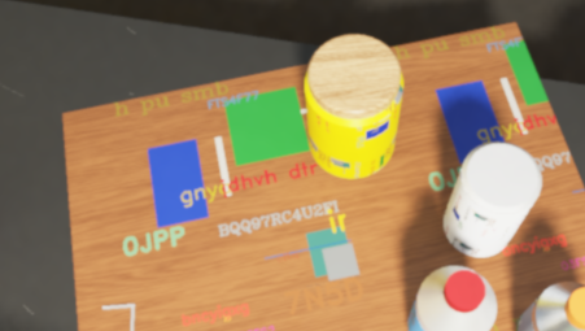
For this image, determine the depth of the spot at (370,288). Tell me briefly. 26.9 inches.
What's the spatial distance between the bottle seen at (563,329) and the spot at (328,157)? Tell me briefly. Straight line: 10.4 inches.
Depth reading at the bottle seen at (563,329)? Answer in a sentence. I'd say 21.9 inches.
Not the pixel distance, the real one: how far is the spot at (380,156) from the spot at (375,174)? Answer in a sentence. My estimate is 1.5 inches.
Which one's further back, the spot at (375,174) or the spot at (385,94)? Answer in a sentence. The spot at (375,174) is further.
